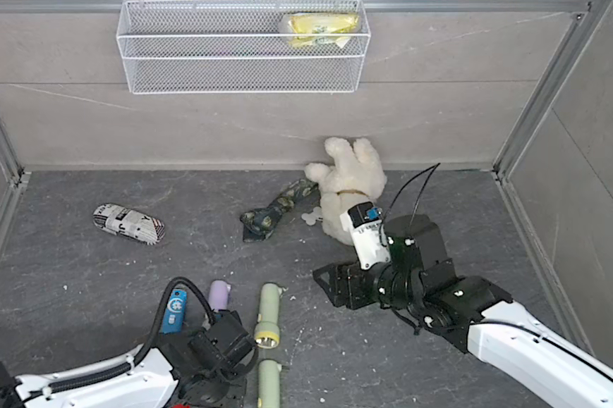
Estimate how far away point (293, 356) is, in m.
0.932
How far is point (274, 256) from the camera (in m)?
1.078
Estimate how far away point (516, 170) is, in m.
1.248
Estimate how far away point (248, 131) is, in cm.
119.0
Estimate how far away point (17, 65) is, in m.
1.052
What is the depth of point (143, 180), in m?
1.216
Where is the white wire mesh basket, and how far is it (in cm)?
(278, 47), 91.3 cm
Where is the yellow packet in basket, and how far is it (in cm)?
(311, 28), 86.3 cm
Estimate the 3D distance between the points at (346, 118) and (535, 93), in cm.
39.8
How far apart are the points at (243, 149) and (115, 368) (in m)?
0.748
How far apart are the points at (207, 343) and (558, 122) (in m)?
0.912
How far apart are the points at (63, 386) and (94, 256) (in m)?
0.601
